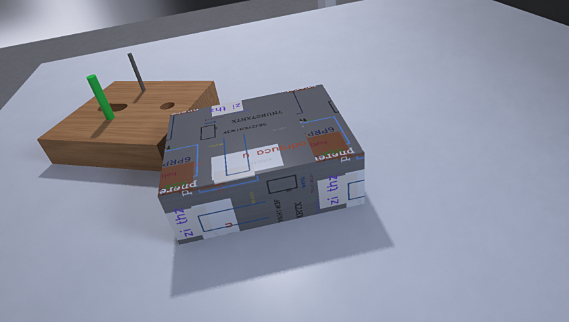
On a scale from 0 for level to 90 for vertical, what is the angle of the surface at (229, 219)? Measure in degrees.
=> About 90 deg.
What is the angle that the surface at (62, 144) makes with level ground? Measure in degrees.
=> About 90 deg.
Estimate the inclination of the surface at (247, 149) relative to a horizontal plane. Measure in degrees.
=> About 0 deg.
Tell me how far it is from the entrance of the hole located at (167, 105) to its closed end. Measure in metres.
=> About 0.008 m.
